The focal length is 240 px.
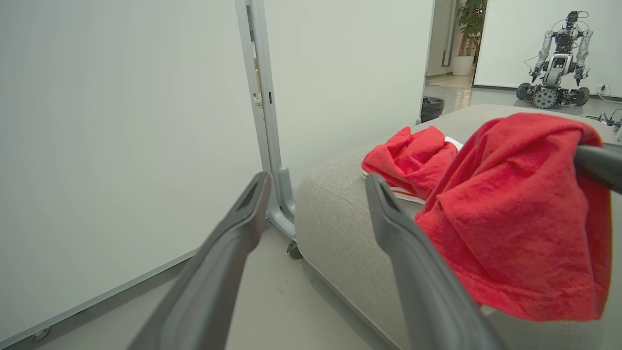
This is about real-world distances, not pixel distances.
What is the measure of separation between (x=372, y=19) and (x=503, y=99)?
2768mm

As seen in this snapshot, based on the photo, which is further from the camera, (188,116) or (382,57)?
(382,57)

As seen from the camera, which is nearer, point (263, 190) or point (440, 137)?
point (263, 190)

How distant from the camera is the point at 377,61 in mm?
1002

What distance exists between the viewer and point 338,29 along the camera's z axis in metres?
0.83

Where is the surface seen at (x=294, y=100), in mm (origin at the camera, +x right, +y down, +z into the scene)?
(-55, -225, 803)

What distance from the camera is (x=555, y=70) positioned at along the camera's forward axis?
7.398 ft

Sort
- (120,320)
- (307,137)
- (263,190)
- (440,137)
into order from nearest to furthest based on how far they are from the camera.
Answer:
(263,190), (440,137), (120,320), (307,137)

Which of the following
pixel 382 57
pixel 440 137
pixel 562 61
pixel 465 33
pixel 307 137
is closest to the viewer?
pixel 440 137

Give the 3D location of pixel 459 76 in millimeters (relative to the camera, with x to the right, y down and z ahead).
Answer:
(2695, -1664, 4252)

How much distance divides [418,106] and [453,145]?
0.98 m

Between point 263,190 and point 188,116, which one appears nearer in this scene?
point 263,190

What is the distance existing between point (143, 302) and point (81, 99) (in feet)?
1.81

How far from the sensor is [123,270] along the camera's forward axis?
0.61 metres

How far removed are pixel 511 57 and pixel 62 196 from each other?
13.540ft

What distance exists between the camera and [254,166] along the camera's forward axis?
780mm

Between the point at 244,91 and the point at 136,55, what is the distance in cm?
26.4

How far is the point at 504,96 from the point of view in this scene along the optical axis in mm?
2928

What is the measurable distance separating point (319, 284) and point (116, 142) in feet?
2.06

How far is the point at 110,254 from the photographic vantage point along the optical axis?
0.58m

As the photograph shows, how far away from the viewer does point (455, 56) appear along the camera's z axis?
13.661 ft

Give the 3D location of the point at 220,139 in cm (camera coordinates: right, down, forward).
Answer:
(-25.9, -8.1, 68.5)

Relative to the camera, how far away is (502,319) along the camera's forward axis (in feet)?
0.91
